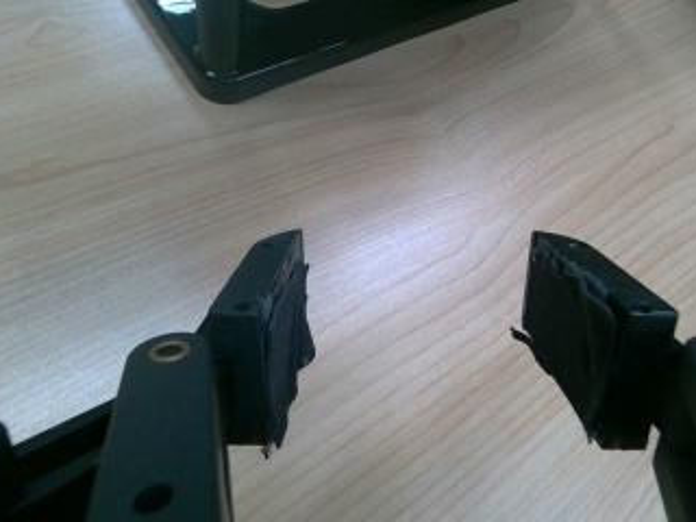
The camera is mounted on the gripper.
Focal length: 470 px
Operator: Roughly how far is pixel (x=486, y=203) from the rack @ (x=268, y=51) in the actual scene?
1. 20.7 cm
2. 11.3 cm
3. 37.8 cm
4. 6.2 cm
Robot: 2
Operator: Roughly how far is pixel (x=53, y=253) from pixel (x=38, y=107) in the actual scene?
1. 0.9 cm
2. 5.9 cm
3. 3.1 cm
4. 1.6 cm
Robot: 2
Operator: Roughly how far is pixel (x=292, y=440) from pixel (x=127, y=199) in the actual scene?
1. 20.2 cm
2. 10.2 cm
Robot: 2
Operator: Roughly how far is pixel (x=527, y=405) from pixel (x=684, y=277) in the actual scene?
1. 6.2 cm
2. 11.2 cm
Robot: 2
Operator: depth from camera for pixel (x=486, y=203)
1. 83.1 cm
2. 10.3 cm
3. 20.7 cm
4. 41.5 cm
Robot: 3
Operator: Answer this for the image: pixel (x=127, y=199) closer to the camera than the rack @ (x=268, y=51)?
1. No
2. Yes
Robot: 2
